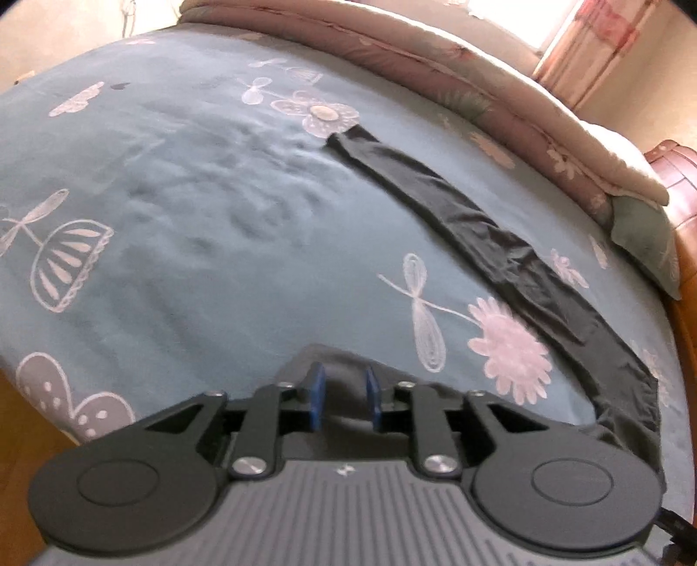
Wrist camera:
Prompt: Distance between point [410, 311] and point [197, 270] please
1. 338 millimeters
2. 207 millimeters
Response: 2.

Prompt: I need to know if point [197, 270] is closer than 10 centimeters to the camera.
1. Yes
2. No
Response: 2.

